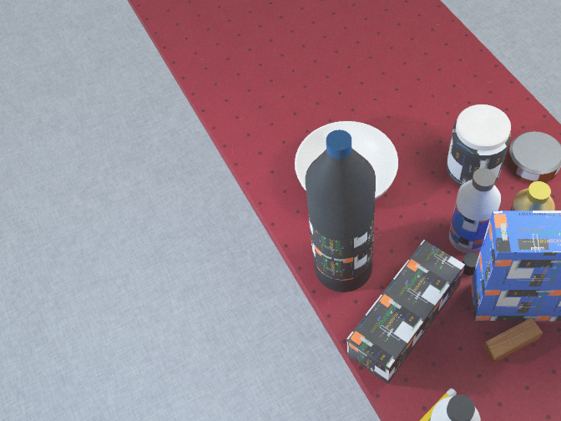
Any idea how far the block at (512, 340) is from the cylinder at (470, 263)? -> 126 mm
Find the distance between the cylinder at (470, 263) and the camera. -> 1026 mm
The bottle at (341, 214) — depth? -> 865 mm
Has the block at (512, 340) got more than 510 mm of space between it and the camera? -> Yep
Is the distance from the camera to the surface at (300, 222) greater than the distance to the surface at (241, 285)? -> Nope
